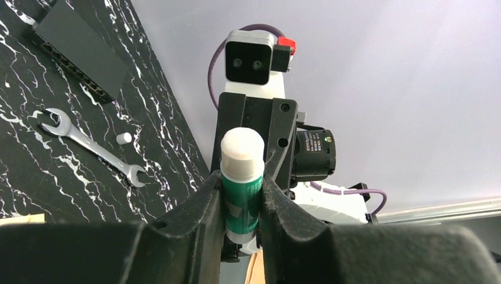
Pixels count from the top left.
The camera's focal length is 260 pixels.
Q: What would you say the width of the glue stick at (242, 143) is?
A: 1.7 cm.
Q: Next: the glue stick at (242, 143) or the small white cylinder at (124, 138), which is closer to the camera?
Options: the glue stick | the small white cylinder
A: the glue stick
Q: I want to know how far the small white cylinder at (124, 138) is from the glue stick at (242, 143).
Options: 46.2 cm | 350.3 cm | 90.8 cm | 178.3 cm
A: 46.2 cm
